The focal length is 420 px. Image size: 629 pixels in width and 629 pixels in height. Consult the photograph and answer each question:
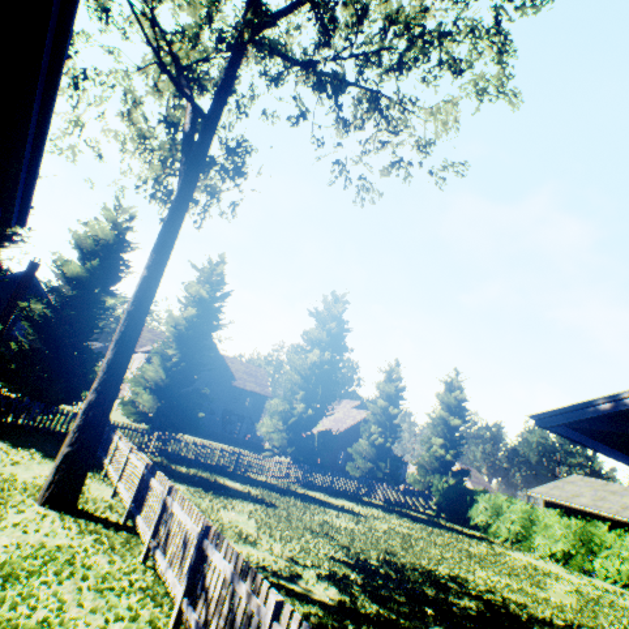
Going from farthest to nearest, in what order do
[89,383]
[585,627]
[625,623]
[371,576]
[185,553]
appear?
[89,383], [625,623], [585,627], [371,576], [185,553]

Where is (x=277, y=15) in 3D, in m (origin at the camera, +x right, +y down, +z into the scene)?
(-1.08, -8.86, 12.02)

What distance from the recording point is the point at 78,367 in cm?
2099

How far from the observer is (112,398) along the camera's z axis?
11.1m

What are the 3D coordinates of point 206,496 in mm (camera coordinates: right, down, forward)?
(-3986, 6762, 16100)

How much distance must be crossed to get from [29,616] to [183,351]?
19776 millimetres

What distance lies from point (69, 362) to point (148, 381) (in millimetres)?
5321

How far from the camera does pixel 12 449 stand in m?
14.8

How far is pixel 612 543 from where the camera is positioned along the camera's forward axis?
2296cm

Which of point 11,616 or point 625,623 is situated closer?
point 11,616

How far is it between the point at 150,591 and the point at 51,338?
1684cm

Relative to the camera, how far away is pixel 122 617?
249 inches

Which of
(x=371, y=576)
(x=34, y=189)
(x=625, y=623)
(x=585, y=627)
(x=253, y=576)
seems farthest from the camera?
(x=625, y=623)

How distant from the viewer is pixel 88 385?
21.1 meters

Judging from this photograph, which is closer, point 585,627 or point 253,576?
point 253,576

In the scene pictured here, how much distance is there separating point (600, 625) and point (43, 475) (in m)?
17.7

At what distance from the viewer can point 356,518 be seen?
2042cm

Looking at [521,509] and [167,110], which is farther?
[521,509]

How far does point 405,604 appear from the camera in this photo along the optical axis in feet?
33.6

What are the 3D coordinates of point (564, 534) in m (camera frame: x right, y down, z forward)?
(15.38, 13.46, 25.56)

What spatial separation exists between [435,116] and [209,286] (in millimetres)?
16359

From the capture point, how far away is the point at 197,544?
21.8 feet

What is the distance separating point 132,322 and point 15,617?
686 cm
